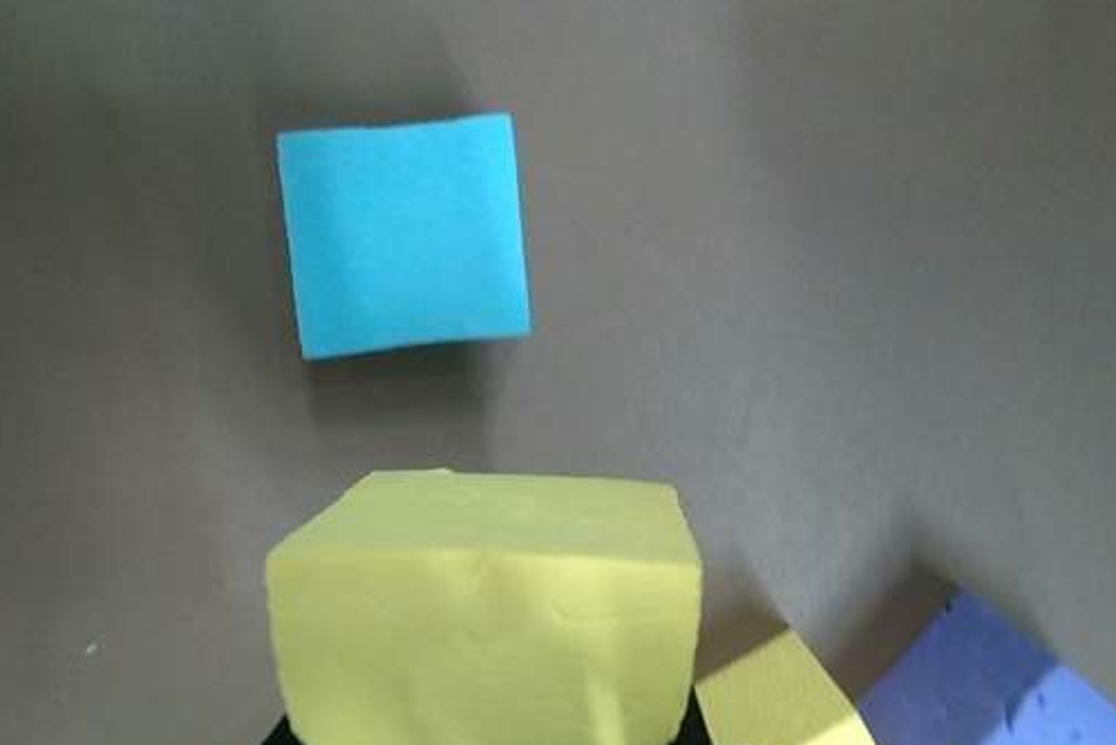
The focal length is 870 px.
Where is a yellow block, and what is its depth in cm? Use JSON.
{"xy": [486, 636], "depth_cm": 12.7}
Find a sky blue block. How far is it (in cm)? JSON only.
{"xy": [401, 213], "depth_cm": 22.8}
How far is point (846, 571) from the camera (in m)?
0.31
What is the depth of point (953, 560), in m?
0.31
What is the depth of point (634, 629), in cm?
12.7
